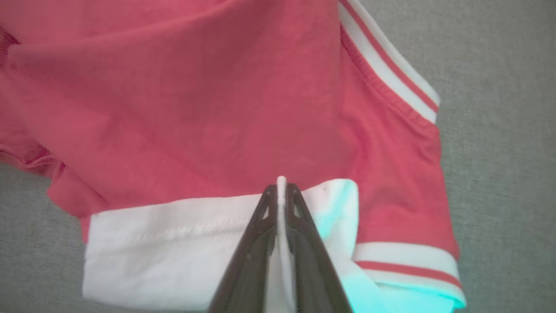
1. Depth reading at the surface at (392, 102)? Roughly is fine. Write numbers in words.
Eleven centimetres.
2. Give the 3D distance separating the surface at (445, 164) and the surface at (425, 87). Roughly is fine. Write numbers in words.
Four centimetres.
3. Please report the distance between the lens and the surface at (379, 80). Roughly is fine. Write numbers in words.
Eleven centimetres.
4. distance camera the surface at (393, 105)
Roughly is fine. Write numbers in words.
Eleven centimetres.
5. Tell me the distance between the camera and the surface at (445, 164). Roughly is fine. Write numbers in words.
Twelve centimetres.
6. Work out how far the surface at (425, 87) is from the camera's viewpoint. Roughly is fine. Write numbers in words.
Eleven centimetres.
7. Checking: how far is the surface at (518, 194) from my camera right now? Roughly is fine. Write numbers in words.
Twelve centimetres.
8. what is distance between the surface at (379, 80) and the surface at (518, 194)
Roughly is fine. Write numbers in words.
Ten centimetres.
